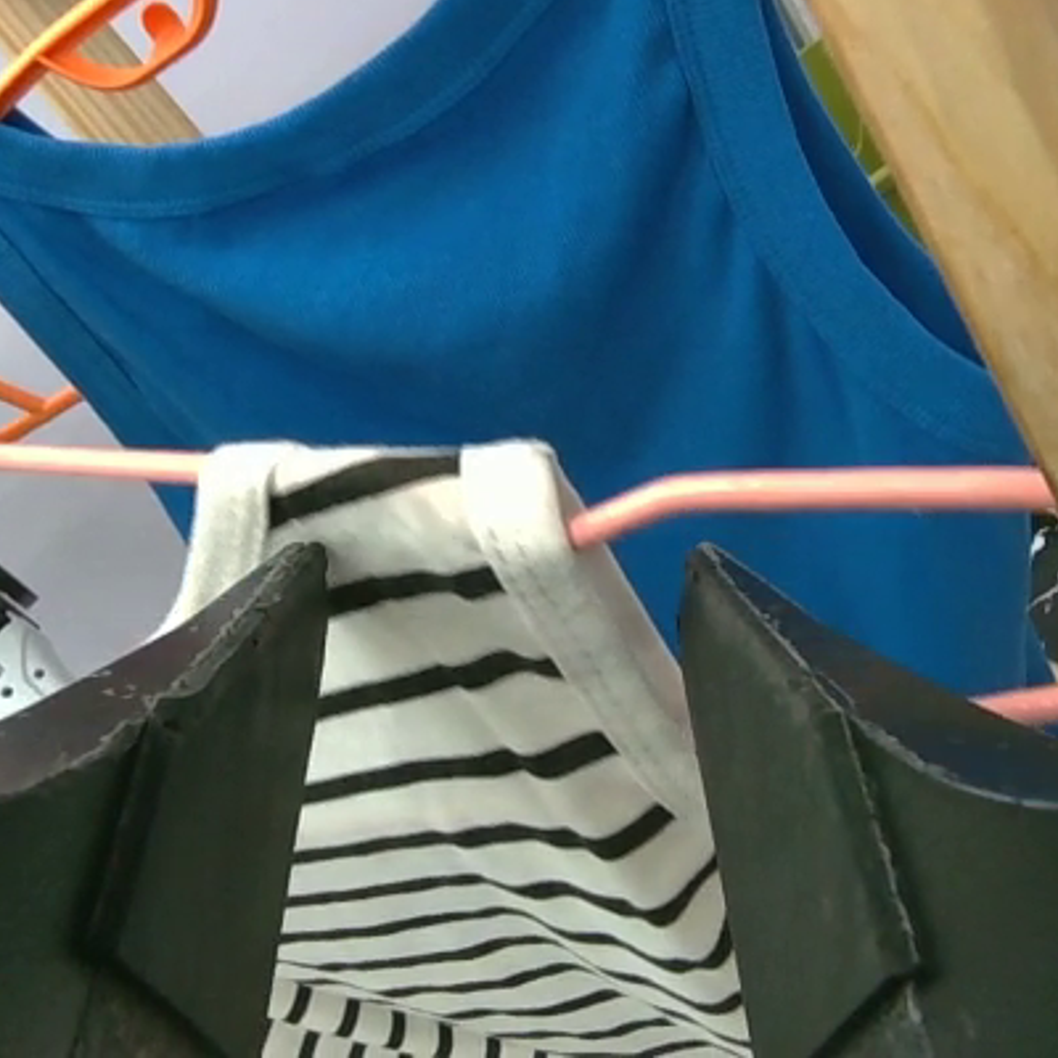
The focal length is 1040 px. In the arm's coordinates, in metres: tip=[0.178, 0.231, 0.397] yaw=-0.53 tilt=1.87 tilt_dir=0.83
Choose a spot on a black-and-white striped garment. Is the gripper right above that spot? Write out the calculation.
Black-and-white striped garment: at (503, 887)
Going straight down, the gripper lands at: (492, 569)
Error right in the image ≈ -0.044 m
Error up in the image ≈ 0.006 m (as if seen from straight overhead; perspective puts the point's pixel below the landing spot)
Image right, in the arm's axes = (cos(yaw), sin(yaw)) = (cos(-0.53), sin(-0.53)) = (0.863, -0.506)
Image up, in the arm's axes = (-sin(yaw), cos(yaw)) = (0.506, 0.863)
Move = error right × image right + error up × image up = -0.044 × (0.863, -0.506) + 0.006 × (0.506, 0.863) = (-0.035, 0.027) m
New position = tip + move = (0.178, 0.231) + (-0.035, 0.027) = (0.143, 0.258) m
Distance to move = √((-0.035)² + 0.027²) = 0.044 m
Lined up (within 0.02 m)? 0.044 ≥ 0.02, so no
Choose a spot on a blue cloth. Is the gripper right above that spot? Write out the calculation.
Blue cloth: at (580, 223)
Going straight down, the gripper lands at: (492, 569)
Error right in the image ≈ 0.018 m
Error up in the image ≈ 0.168 m
Image right, in the arm's axes = (cos(yaw), sin(yaw)) = (cos(-0.53), sin(-0.53)) = (0.863, -0.506)
Image up, in the arm's axes = (-sin(yaw), cos(yaw)) = (0.506, 0.863)
Move = error right × image right + error up × image up = 0.018 × (0.863, -0.506) + 0.168 × (0.506, 0.863) = (0.101, 0.136) m
New position = tip + move = (0.178, 0.231) + (0.101, 0.136) = (0.279, 0.367) m
Distance to move = √(0.101² + 0.136²) = 0.169 m
Lined up (within 0.02 m)? 0.169 ≥ 0.02, so no
